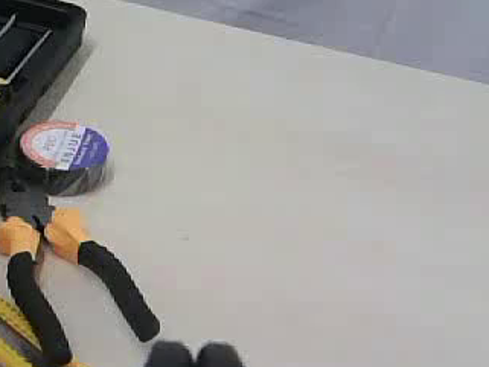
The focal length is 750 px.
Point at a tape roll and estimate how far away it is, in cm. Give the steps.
Pixel: (63, 156)
Edges: (15, 158), (107, 158)
Size in pixels = 107 - 15 = 92 px
Actual size: about 5.1 cm
Depth = focal length * actual size / size in pixels = 750 * 5.1 / 92 = 41.6 cm
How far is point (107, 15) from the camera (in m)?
0.630
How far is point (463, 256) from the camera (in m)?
0.447
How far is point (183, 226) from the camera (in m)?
0.423
